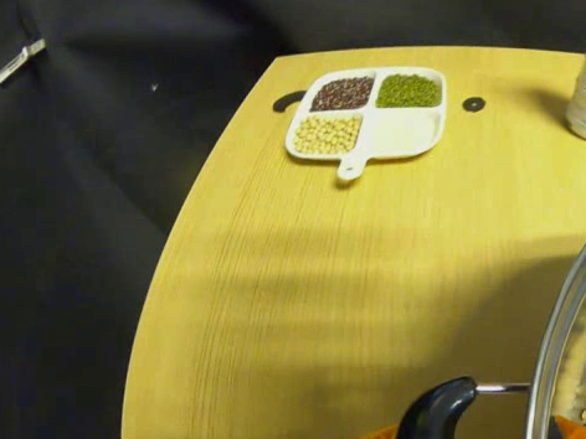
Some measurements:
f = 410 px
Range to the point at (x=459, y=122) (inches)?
About 15.0 inches.
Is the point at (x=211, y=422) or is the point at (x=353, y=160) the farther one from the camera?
I'd go with the point at (x=353, y=160).
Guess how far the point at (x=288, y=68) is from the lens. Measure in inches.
Close to 21.9 inches.
